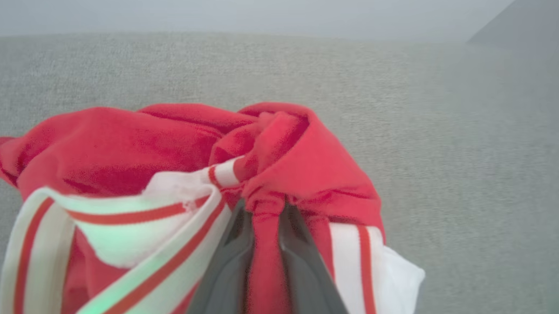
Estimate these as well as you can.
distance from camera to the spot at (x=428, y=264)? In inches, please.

8.5 inches

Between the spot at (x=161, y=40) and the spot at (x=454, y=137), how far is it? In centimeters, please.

30.3 centimeters

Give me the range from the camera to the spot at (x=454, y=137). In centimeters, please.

27.0 centimeters

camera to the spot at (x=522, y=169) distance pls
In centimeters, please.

27.6 centimeters

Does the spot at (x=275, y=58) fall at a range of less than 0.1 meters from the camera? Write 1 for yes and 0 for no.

0

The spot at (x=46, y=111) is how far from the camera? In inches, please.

8.0 inches

